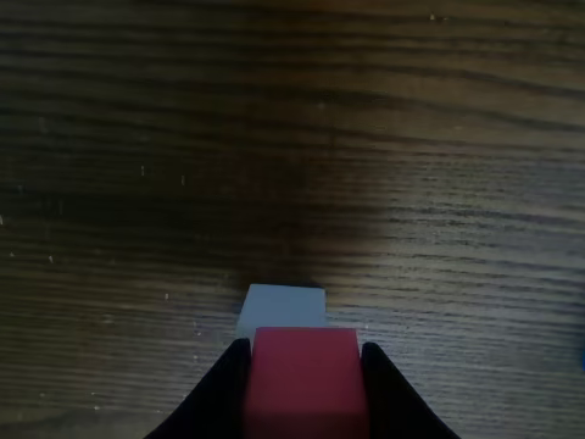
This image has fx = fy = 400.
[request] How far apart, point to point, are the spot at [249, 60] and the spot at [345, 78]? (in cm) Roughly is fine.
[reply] 3 centimetres.
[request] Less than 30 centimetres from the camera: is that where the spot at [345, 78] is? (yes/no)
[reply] Yes.
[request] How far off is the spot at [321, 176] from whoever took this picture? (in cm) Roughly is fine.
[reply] 13 centimetres.
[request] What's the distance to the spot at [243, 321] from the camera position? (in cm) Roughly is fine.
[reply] 11 centimetres.
